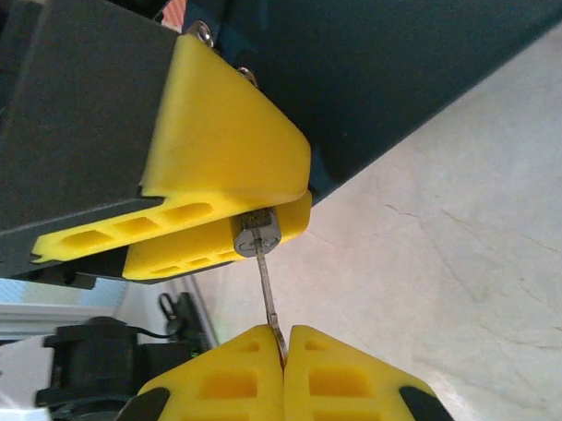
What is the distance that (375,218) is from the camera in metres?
0.259

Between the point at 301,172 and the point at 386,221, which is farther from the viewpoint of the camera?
the point at 386,221

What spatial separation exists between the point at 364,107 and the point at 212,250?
6.1 centimetres

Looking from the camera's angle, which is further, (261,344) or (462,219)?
(462,219)

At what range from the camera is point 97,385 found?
30.7 centimetres

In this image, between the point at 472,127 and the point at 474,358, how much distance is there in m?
0.130

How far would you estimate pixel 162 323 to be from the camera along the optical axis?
1.708 ft

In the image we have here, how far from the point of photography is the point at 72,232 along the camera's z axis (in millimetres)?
69

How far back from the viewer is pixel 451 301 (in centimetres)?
20.4

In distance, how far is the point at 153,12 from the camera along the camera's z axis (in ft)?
0.432

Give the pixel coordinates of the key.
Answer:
[268, 293]

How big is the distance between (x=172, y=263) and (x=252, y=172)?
2.17 inches

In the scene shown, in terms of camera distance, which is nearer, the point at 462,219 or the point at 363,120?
the point at 363,120

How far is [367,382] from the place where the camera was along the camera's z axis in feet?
0.215

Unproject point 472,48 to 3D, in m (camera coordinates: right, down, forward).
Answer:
(0.034, -0.028, 0.063)

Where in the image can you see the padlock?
(257, 236)

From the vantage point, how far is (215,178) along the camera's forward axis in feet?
0.225

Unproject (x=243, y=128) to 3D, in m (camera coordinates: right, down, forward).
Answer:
(-0.008, -0.017, 0.073)

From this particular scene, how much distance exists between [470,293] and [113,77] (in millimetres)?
200
